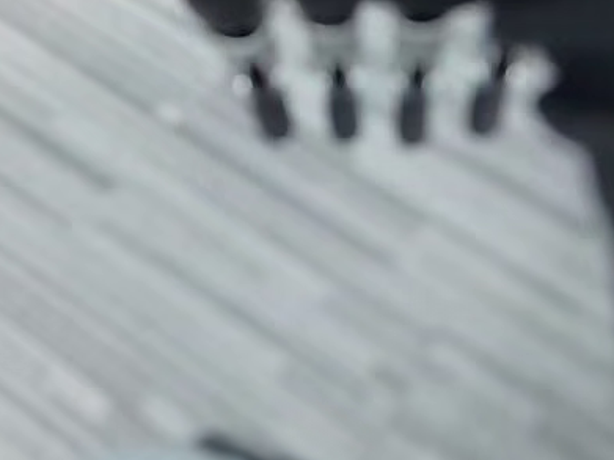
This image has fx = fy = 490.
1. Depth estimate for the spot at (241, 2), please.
118 millimetres
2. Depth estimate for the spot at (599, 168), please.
134 millimetres
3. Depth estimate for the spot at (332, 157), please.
650 millimetres
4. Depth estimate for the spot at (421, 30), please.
127 millimetres
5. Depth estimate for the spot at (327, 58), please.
146 millimetres
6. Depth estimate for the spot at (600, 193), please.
142 millimetres
